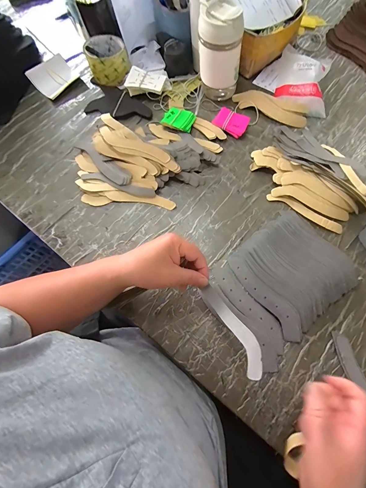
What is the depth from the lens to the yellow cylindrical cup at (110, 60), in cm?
55.6
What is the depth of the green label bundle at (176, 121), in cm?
52.7
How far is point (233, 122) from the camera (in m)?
0.514
